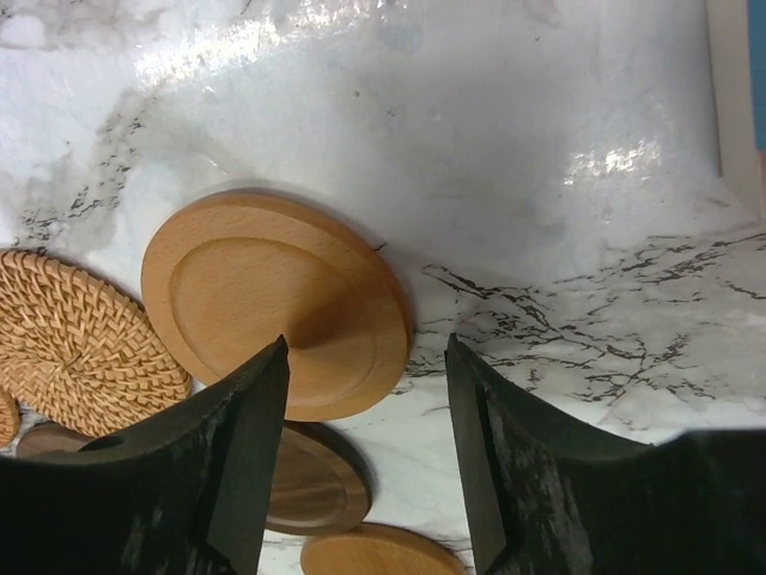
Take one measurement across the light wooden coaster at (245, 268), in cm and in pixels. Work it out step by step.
True size ≈ 8.8 cm
Edges: (149, 248), (407, 360)
Size in the image = √((407 - 149)² + (360 - 248)²) = 281 px
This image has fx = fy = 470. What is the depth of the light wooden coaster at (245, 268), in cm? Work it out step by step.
Depth = focal length · true size / size in the image = 470 · 8.8 / 281 = 14.7 cm
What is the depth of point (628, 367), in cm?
14.4
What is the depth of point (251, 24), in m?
0.107
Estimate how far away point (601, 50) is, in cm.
9.8
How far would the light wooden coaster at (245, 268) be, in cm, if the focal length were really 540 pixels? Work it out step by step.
Depth = focal length · true size / size in the image = 540 · 8.8 / 281 = 16.9 cm
